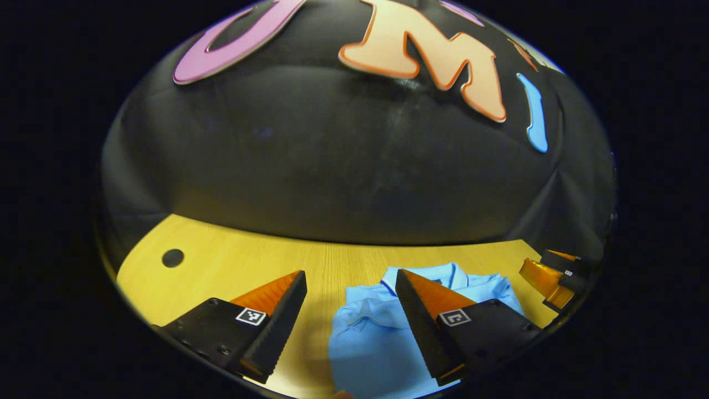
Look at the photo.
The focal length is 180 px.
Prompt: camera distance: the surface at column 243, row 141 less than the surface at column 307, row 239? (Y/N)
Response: Y

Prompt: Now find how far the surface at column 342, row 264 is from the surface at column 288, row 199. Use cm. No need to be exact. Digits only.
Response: 14

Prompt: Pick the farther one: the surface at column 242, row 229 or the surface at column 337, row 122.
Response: surface at column 242, row 229

